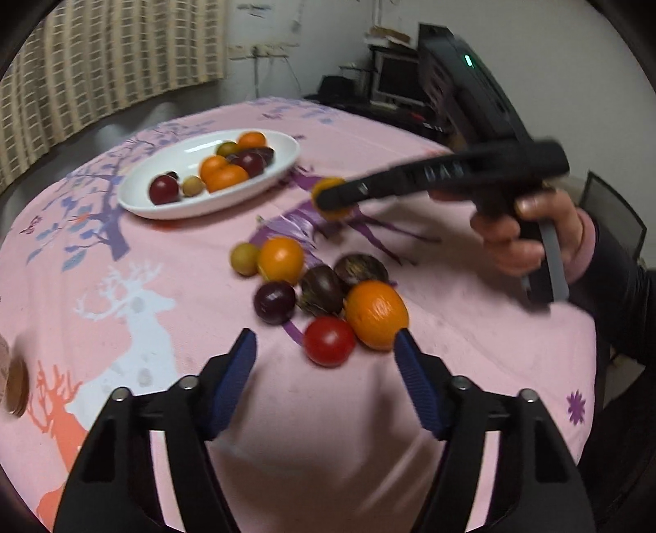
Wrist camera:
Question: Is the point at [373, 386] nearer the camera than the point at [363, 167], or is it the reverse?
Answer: The point at [373, 386].

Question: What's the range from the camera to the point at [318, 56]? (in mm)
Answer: Approx. 1081 mm.

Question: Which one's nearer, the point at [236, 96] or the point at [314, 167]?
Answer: The point at [314, 167].

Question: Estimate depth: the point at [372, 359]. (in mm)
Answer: Approx. 150 mm.

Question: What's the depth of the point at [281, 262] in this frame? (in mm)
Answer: Approx. 172 mm.

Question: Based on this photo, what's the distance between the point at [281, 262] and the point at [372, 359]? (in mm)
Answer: Approx. 88 mm.

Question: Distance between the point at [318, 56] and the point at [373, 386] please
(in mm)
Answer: Approx. 1622 mm.

